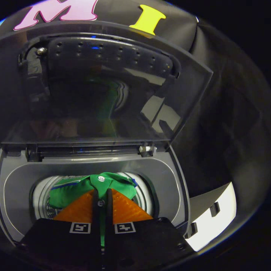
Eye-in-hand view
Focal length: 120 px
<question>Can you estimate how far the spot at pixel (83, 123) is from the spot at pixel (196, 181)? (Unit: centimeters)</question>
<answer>83.6</answer>
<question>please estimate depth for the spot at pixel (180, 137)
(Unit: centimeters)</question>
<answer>78.3</answer>
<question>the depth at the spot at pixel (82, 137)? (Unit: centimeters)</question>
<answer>20.3</answer>
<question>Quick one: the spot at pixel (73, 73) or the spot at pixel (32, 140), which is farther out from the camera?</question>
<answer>spot at pixel (32, 140)</answer>
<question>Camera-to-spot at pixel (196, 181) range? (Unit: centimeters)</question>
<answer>72.4</answer>
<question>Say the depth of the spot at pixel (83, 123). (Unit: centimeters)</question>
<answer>18.1</answer>
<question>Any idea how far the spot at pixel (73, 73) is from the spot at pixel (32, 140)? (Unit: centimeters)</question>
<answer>15.4</answer>
